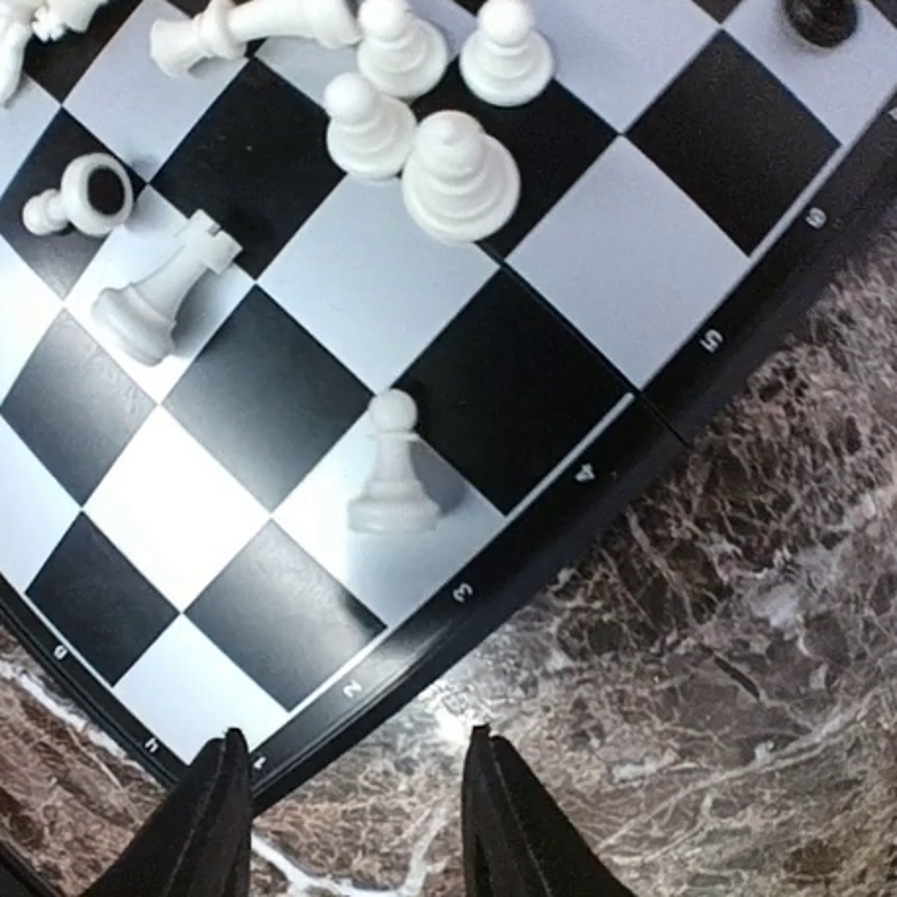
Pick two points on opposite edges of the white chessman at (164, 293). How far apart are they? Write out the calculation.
Physical size ≈ 2.9 cm
Opposite edges: (115, 343), (225, 233)
Size in pixels = √((225 − 115)² + (343 − 233)²) = 156 px
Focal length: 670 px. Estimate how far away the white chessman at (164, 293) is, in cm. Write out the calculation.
Depth = focal length × physical size / size in pixels = 670 × 2.9 / 156 = 12.5 cm
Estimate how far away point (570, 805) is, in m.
0.141
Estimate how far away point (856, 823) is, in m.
0.124
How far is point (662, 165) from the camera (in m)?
0.103
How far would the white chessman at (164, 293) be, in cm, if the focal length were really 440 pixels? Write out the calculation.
Depth = focal length × physical size / size in pixels = 440 × 2.9 / 156 = 8.2 cm
